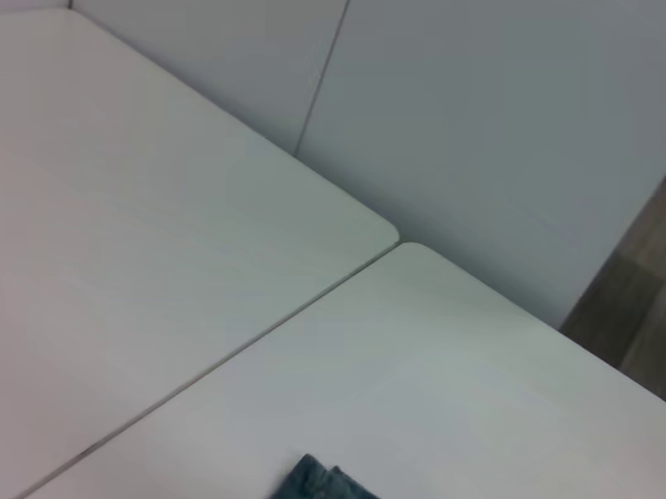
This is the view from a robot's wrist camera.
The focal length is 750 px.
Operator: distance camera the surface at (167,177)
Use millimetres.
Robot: about 805 mm
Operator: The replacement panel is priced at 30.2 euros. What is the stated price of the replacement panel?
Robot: The stated price of the replacement panel is 30.2 euros.
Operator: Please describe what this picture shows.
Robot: The picture shows two smooth, pale surfaces with rounded corners meeting along a narrow seam, with grey panels beyond them, a patch of brown surface at the right, and part of a dark teal object at the bottom edge.
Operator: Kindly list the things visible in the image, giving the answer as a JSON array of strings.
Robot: ["two pale surfaces with rounded corners", "grey panels", "brown surface", "dark teal object"]
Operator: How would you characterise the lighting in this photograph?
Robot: The lighting is soft and fairly dim, without harsh shadows.
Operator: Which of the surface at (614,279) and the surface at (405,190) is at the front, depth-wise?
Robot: the surface at (405,190)
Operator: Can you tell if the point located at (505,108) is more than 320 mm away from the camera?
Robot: yes
